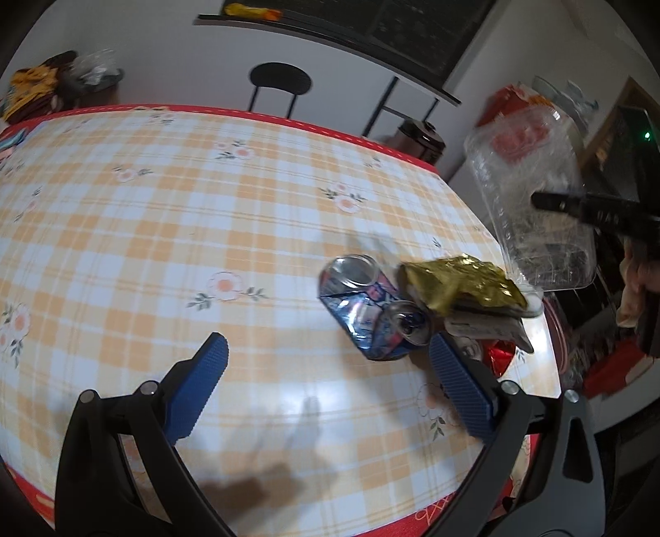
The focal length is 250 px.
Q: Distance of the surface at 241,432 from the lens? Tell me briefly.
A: Looks like 5.8 inches.
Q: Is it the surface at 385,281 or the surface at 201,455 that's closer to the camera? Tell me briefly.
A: The surface at 201,455 sits closer.
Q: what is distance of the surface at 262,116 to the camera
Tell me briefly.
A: The camera is 17.4 inches from the surface at 262,116.
